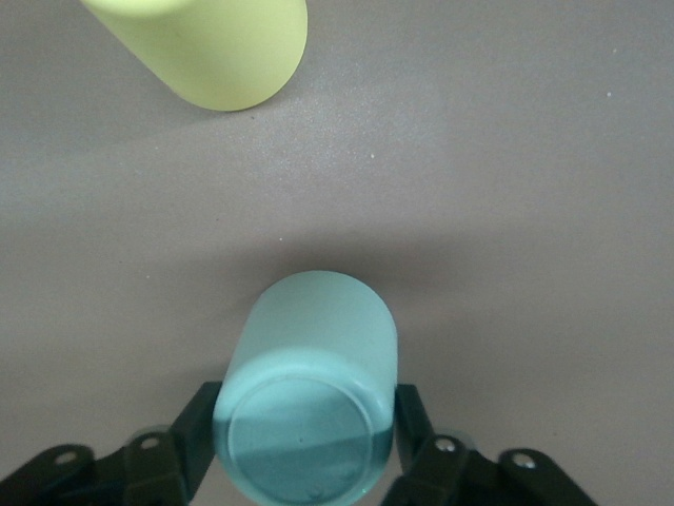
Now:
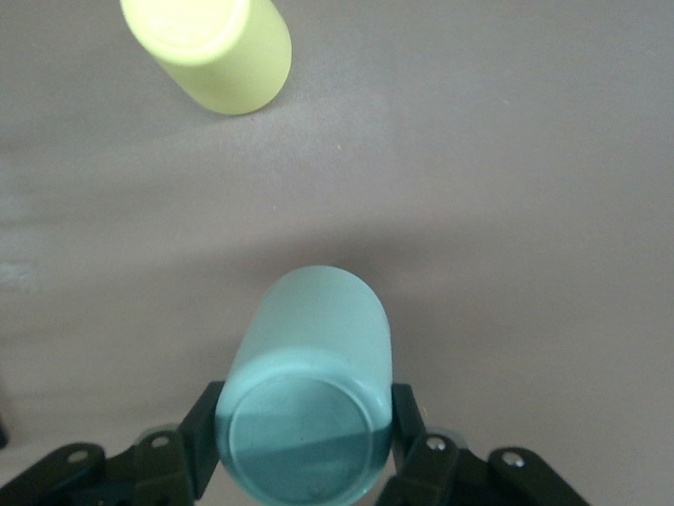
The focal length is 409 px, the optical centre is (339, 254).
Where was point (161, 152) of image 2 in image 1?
[128, 162]
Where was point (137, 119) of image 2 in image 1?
[95, 117]
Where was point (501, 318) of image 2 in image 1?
[594, 395]
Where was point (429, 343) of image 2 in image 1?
[491, 427]
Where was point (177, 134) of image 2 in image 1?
[149, 137]
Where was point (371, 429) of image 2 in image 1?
moved
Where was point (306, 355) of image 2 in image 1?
moved
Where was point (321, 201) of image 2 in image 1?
[346, 231]
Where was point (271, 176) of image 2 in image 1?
[277, 196]
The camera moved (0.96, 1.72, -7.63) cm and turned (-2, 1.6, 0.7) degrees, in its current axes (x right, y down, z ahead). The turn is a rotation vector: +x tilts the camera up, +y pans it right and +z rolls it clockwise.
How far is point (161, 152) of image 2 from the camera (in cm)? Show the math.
In image 1: (128, 162)
Lens distortion: small
With the camera's turn undone = (128, 162) rotated by (2, -1.6, -0.7) degrees = (110, 148)
Parallax in x = 110 - 161 = -51 px
Pixels from centre = 110 - 339 = -229 px
Depth = (focal length × move right - pixels from centre × move ahead) / parallax = (409 × 0.96 - (-229) × (-7.63)) / (-51) = (392.64 - 1747.27) / (-51) = -1354.63 / (-51) = 26.6 cm
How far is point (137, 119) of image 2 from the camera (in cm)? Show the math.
In image 1: (95, 117)
Lens distortion: small
With the camera's turn undone = (95, 117) rotated by (2, -1.6, -0.7) degrees = (74, 102)
Parallax in x = 74 - 137 = -63 px
Pixels from centre = 74 - 339 = -265 px
Depth = (focal length × move right - pixels from centre × move ahead) / parallax = (409 × 0.96 - (-265) × (-7.63)) / (-63) = (392.64 - 2021.95) / (-63) = -1629.31 / (-63) = 25.9 cm
